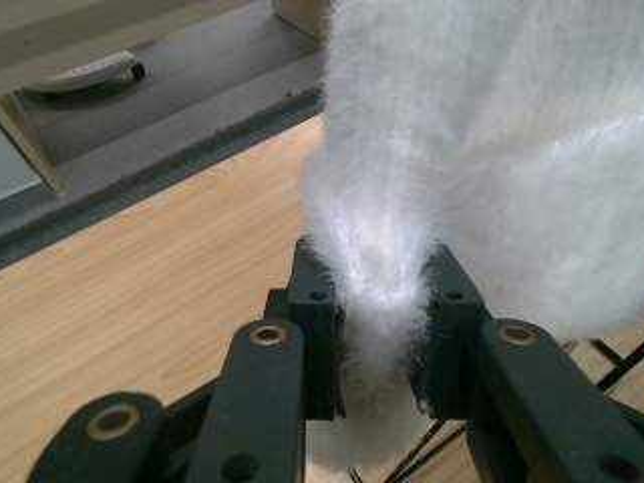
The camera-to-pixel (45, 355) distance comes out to 0.326 meters.
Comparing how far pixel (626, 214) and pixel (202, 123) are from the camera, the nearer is pixel (626, 214).
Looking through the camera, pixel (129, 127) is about 1.478 meters away.
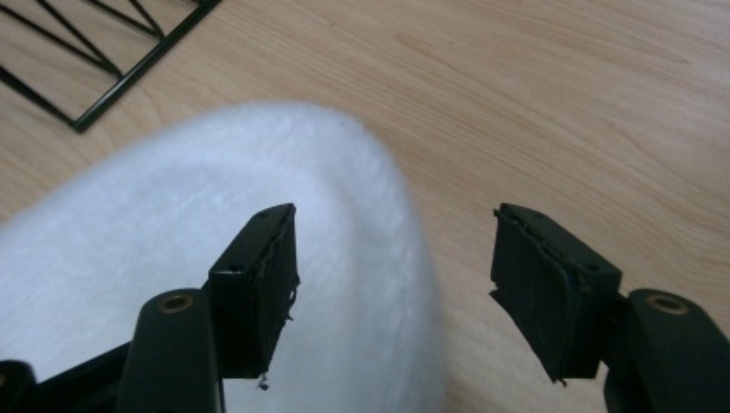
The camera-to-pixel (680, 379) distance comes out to 0.049 meters.
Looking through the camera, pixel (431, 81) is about 0.189 meters away.
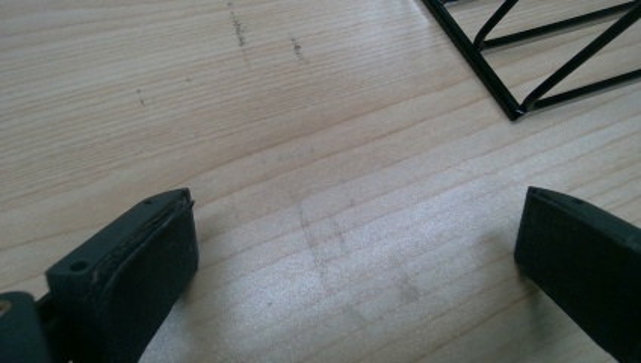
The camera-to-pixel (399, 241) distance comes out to 0.100 meters.
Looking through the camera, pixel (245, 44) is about 0.137 meters away.
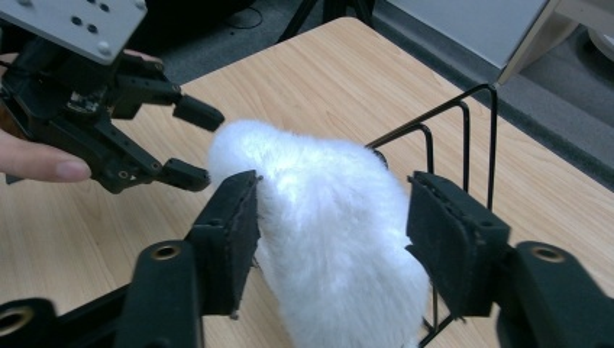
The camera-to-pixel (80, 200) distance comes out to 0.335 meters.
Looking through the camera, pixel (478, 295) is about 0.072 meters away.
